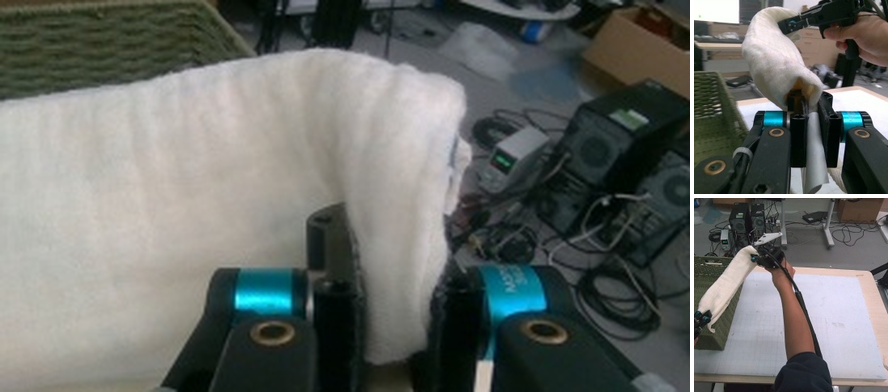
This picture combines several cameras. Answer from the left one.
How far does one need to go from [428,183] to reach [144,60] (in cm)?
39.8

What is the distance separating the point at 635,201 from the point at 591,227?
0.155 metres

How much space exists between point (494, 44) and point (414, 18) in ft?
1.299

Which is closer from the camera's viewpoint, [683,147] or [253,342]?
[253,342]

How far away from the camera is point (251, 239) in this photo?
128mm

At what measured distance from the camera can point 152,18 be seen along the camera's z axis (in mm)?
413

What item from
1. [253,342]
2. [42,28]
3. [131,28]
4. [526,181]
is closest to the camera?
[253,342]

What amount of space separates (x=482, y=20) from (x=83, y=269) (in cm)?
279.7

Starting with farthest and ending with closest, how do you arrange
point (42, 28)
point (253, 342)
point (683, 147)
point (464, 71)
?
point (464, 71), point (683, 147), point (42, 28), point (253, 342)

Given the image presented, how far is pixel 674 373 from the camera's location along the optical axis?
1.294 meters

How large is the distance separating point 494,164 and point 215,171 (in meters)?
1.546

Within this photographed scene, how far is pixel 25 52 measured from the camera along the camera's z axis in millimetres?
368

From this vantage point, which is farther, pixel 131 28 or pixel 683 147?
pixel 683 147

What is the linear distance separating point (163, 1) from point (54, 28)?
3.29 inches

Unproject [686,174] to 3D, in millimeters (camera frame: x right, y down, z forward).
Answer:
(868, -54, 1387)

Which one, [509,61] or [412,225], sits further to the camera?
[509,61]

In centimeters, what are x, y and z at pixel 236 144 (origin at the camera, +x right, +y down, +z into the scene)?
(-2.5, -1.2, 12.2)

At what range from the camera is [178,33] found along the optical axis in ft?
1.427

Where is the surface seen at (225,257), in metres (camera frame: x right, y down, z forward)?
(-0.029, 0.015, 0.127)

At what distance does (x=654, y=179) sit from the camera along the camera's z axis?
143.3 centimetres

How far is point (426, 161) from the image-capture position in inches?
3.72

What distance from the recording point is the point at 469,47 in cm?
236.8

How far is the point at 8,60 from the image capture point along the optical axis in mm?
364
